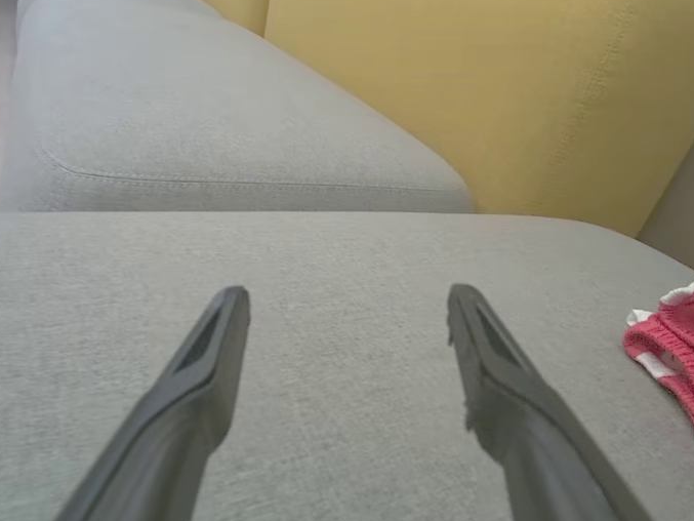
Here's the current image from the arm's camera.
Q: please estimate depth for point (x=7, y=453)
A: 15.2 centimetres
Q: what depth is point (x=477, y=15) at
A: 74.9 centimetres
Q: From the camera, how far is point (x=400, y=183)?
A: 61.8 centimetres
Q: Can you tell how far point (x=557, y=97) is from the camera?
A: 64.8 centimetres
Q: Where along the depth axis is point (x=554, y=244), counting from the camera?
A: 45.4 centimetres
